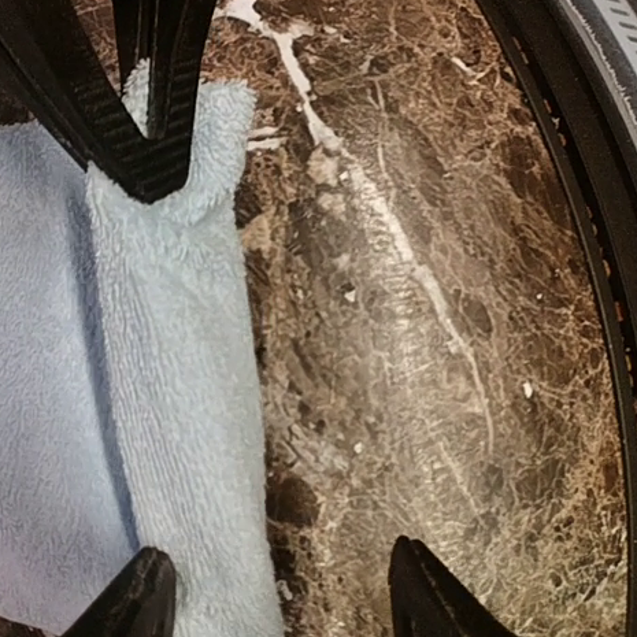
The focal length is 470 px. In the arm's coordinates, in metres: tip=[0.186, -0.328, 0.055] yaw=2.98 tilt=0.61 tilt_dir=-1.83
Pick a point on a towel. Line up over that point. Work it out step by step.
Towel: at (54, 418)
Where the gripper would land: (273, 522)
Gap right in the picture ≈ -0.067 m
Gap up in the picture ≈ 0.031 m
Picture right, in the arm's axes = (cos(yaw), sin(yaw)) = (cos(2.98), sin(2.98)) = (-0.987, 0.161)
Picture up, in the arm's axes = (-sin(yaw), cos(yaw)) = (-0.161, -0.987)
Move = gap right × picture right + gap up × picture up = -0.067 × (-0.987, 0.161) + 0.031 × (-0.161, -0.987) = (0.061, -0.041) m
Target = tip + move = (0.186, -0.328) + (0.061, -0.041) = (0.247, -0.369) m
Length of the move = √(0.061² + (-0.041)²) = 0.073 m
Lined up before the move (within 0.02 m)? 0.073 ≥ 0.02, so no
